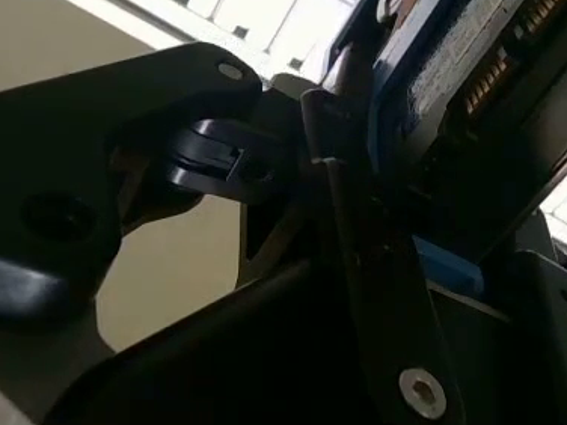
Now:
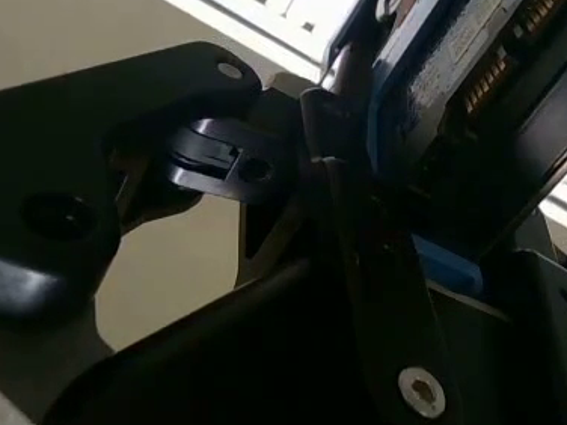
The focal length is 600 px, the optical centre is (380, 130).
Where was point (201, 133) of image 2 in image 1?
moved
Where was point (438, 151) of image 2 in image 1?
moved
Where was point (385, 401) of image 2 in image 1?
on the gripper
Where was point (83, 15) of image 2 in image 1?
[71, 29]
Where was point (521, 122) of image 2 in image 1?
moved
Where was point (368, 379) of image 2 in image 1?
on the gripper
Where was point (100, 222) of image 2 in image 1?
on the gripper
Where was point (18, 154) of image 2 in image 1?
on the gripper
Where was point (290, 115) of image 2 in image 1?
on the gripper
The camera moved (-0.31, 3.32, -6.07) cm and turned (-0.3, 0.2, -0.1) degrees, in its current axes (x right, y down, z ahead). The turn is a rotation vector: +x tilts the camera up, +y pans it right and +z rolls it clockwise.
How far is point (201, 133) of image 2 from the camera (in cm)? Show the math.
In image 1: it moved, so can't triangulate
Depth by eye ≈ 10.3 cm
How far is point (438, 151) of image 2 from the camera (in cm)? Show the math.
In image 1: it moved, so can't triangulate
Depth by eye ≈ 11.2 cm
